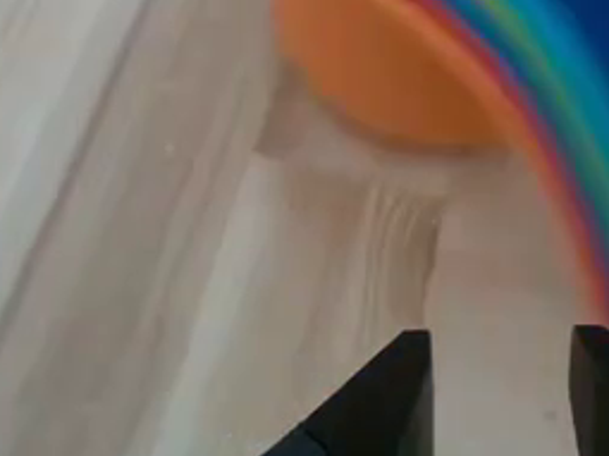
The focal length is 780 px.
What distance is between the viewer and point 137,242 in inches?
6.15

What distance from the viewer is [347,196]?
162 millimetres

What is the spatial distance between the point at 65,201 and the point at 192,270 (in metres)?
0.03

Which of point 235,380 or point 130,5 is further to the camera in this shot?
point 130,5

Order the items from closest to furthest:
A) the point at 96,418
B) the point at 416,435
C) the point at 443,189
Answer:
the point at 416,435 → the point at 96,418 → the point at 443,189

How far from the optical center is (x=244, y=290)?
0.15 meters

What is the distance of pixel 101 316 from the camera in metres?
0.15

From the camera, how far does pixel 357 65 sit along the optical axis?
15.1 centimetres

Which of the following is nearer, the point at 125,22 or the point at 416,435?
the point at 416,435

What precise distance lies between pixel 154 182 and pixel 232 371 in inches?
1.67

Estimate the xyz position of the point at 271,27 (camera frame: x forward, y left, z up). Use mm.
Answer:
(181, 7, 46)

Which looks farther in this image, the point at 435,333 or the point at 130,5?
the point at 130,5

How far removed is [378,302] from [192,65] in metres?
0.07

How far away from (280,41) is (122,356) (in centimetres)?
7.7

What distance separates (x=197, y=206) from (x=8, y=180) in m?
0.04

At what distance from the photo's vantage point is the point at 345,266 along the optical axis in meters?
0.15

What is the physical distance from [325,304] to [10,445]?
0.06m

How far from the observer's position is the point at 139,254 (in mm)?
155

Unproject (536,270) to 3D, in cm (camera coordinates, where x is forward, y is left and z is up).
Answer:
(15.6, -4.8, -0.9)

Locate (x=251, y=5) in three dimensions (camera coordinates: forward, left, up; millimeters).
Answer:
(183, 11, 51)

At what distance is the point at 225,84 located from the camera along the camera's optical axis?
174mm

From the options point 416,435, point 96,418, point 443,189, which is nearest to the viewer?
point 416,435

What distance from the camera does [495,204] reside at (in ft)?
0.54
